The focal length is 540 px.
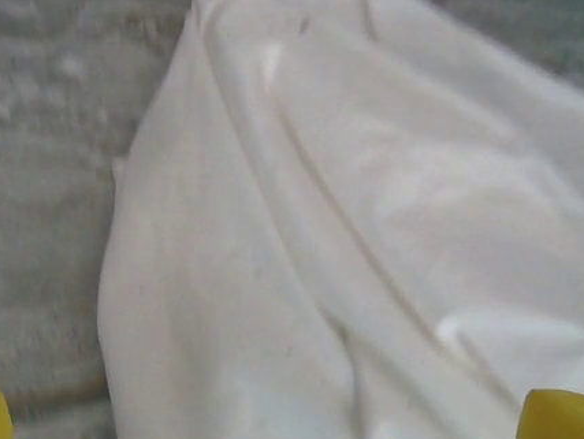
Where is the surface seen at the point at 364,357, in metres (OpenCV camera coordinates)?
(0.031, 0.060, 0.234)

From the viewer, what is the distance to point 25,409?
0.220 metres

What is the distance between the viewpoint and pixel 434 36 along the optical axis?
1.416 feet

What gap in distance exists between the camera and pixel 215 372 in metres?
0.227

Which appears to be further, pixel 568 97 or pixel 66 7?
pixel 568 97

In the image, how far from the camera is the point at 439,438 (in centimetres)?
21.8

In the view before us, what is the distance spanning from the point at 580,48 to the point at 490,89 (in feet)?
0.426

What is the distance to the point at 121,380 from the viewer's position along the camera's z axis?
0.753ft

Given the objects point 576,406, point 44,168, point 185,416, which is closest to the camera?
point 576,406

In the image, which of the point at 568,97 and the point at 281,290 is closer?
the point at 281,290

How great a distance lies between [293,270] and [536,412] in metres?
0.165

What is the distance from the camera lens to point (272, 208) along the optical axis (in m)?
0.269

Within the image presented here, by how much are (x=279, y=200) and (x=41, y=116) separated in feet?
0.509

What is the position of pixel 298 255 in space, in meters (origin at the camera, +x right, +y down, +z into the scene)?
(0.003, 0.017, 0.257)

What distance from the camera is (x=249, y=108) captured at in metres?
0.300

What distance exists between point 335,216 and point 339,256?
0.024 metres

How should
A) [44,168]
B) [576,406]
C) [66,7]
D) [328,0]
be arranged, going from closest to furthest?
[576,406] → [44,168] → [66,7] → [328,0]

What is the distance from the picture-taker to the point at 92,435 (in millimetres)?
221

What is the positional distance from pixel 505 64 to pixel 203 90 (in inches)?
10.40

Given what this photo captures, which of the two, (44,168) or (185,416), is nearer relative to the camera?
(185,416)

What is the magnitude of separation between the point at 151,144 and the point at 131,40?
10.9 cm

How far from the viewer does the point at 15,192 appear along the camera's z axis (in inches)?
10.87

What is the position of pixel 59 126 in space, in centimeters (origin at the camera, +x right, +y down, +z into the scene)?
(-13.7, -5.5, 30.6)
